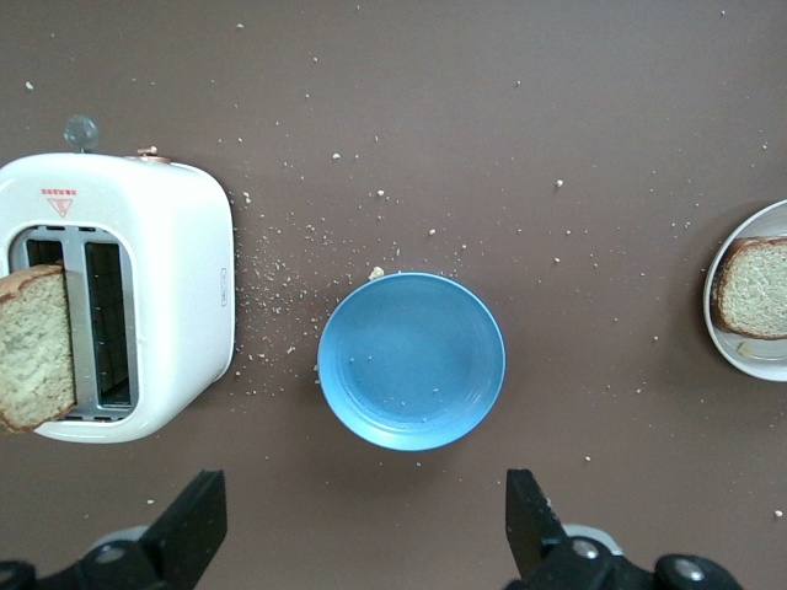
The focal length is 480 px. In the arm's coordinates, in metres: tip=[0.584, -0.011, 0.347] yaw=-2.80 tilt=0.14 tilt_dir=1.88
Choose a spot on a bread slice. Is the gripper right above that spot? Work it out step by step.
Bread slice: at (37, 368)
Spot straight below the gripper: (388, 288)
Gap right in the picture ≈ -0.243 m
Gap up in the picture ≈ -0.018 m
Picture right, in the arm's axes = (cos(yaw), sin(yaw)) = (cos(-2.80), sin(-2.80)) = (-0.942, -0.335)
Picture up, in the arm's axes = (-sin(yaw), cos(yaw)) = (0.335, -0.942)
Move = gap right × picture right + gap up × picture up = -0.243 × (-0.942, -0.335) + (-0.018) × (0.335, -0.942) = (0.223, 0.098) m
Target = tip + move = (0.584, -0.011) + (0.223, 0.098) = (0.807, 0.087) m
Distance to move = √(0.223² + 0.098²) = 0.244 m
Lined up (within 0.02 m)? 0.244 ≥ 0.02, so no
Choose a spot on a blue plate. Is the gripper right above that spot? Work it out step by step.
Blue plate: at (411, 357)
Spot straight below the gripper: (388, 288)
Gap right in the picture ≈ 0.023 m
Gap up in the picture ≈ -0.079 m
Picture right, in the arm's axes = (cos(yaw), sin(yaw)) = (cos(-2.80), sin(-2.80)) = (-0.942, -0.335)
Picture up, in the arm's axes = (-sin(yaw), cos(yaw)) = (0.335, -0.942)
Move = gap right × picture right + gap up × picture up = 0.023 × (-0.942, -0.335) + (-0.079) × (0.335, -0.942) = (-0.048, 0.067) m
Target = tip + move = (0.584, -0.011) + (-0.048, 0.067) = (0.536, 0.056) m
Distance to move = √((-0.048)² + 0.067²) = 0.082 m
Lined up (within 0.02 m)? 0.082 ≥ 0.02, so no
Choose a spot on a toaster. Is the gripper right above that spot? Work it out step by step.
Toaster: at (138, 228)
Spot straight below the gripper: (388, 288)
Gap right in the picture ≈ -0.172 m
Gap up in the picture ≈ 0.076 m
Picture right, in the arm's axes = (cos(yaw), sin(yaw)) = (cos(-2.80), sin(-2.80)) = (-0.942, -0.335)
Picture up, in the arm's axes = (-sin(yaw), cos(yaw)) = (0.335, -0.942)
Move = gap right × picture right + gap up × picture up = -0.172 × (-0.942, -0.335) + 0.076 × (0.335, -0.942) = (0.187, -0.014) m
Target = tip + move = (0.584, -0.011) + (0.187, -0.014) = (0.771, -0.025) m
Distance to move = √(0.187² + (-0.014)²) = 0.188 m
Lined up (within 0.02 m)? 0.188 ≥ 0.02, so no
